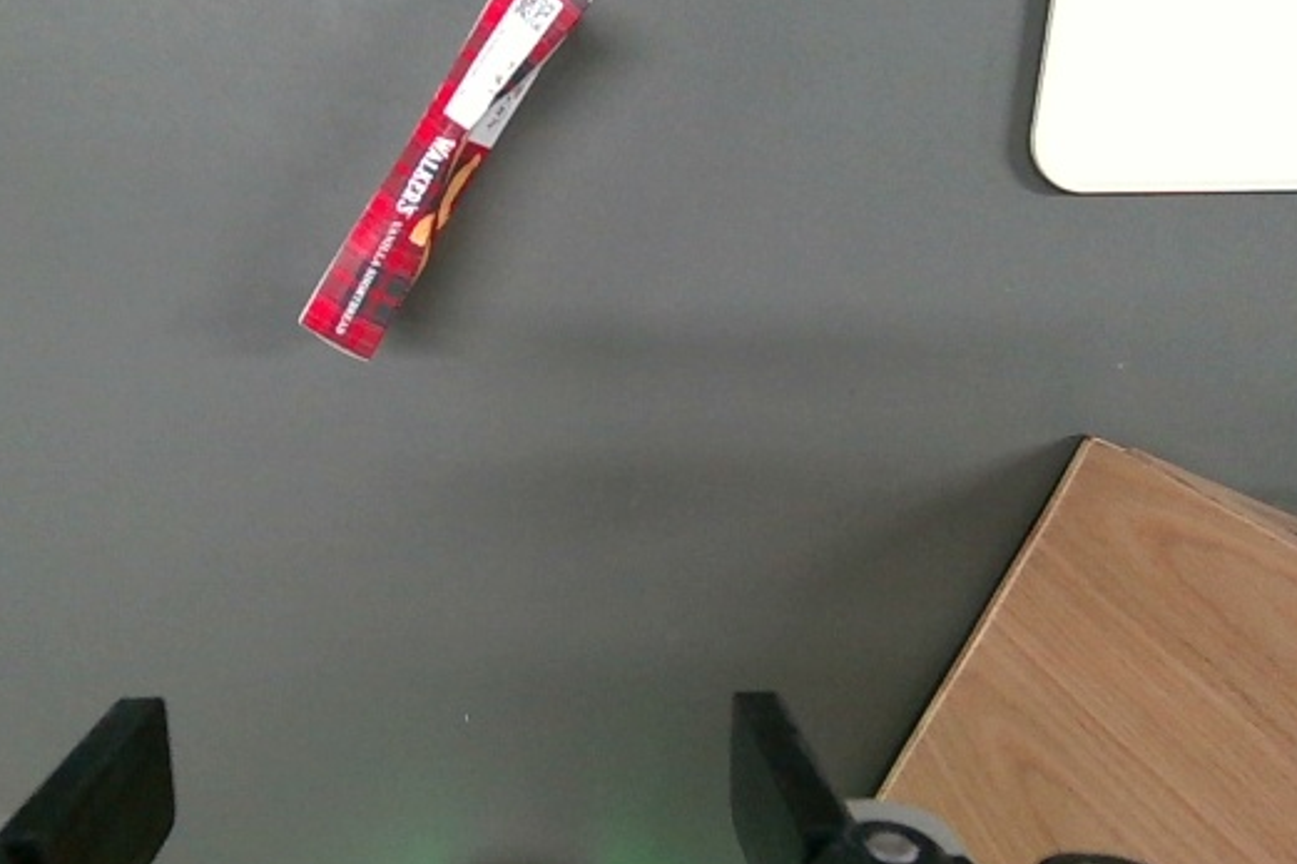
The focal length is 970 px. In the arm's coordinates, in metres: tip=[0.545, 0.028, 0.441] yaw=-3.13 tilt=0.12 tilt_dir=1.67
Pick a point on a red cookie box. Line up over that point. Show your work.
Red cookie box: pixel (446, 155)
Where the gripper would land: (482, 274)
Offset right in the image ≈ -0.013 m
Offset up in the image ≈ 0.076 m
Image right, in the arm's axes = (cos(yaw), sin(yaw)) = (cos(-3.13), sin(-3.13)) = (-1.000, -0.012)
Image up, in the arm's axes = (-sin(yaw), cos(yaw)) = (0.012, -1.000)
Move = offset right · image right + offset up · image up = -0.013 · (-1.000, -0.012) + 0.076 · (0.012, -1.000) = (0.014, -0.076) m
Goal = tip + move = (0.545, 0.028) + (0.014, -0.076) = (0.559, -0.048) m
Distance to move = √(0.014² + (-0.076)²) = 0.077 m
Lined up before the move (within 0.02 m)? 0.077 ≥ 0.02, so no
